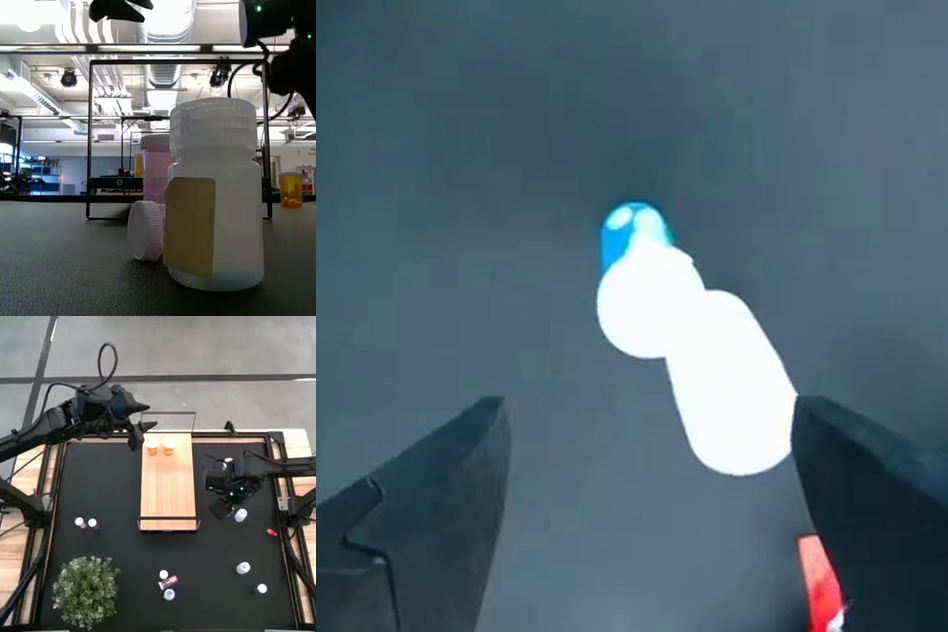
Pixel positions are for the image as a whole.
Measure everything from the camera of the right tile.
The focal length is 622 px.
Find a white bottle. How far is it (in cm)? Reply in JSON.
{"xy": [735, 396], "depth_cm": 16.0}
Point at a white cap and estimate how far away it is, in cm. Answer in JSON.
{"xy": [636, 252], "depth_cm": 17.9}
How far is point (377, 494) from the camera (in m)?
0.071
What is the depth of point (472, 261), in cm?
20.7
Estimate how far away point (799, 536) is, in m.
0.261
